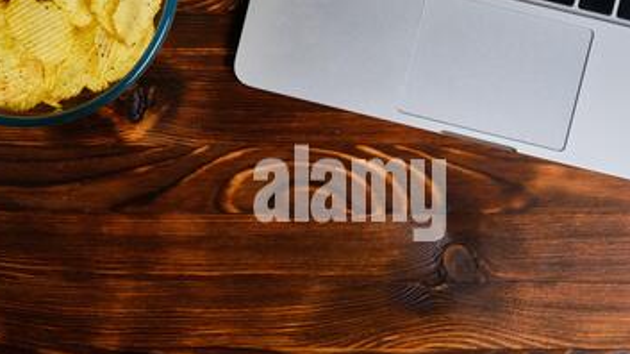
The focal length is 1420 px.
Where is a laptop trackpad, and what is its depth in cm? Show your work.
Location: (497, 70)
Edges: (414, 52), (577, 90)
Size in the image = √((577 − 414)² + (90 − 52)²) = 167 px
True size ≈ 10.3 cm
Distance from the camera = focal length × true size ÷ size in the image = 1420 × 10.3 ÷ 167 = 87.6 cm
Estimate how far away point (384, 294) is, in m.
0.907
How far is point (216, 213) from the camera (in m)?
0.905
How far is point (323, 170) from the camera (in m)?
0.903
